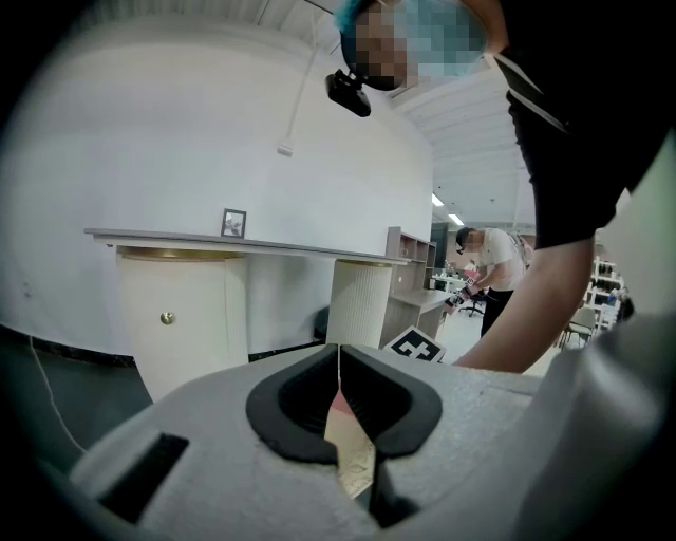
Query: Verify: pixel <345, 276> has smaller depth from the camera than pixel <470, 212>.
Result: Yes.
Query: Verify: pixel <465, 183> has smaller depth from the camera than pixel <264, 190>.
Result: No.
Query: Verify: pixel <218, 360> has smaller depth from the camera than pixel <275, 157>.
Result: Yes.
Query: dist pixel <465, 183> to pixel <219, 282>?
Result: Somewhere around 445.4 centimeters.
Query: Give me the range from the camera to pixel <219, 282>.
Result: Estimated at 32.5 centimeters.
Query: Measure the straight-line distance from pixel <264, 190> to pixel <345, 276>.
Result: Just about 64.7 centimeters.
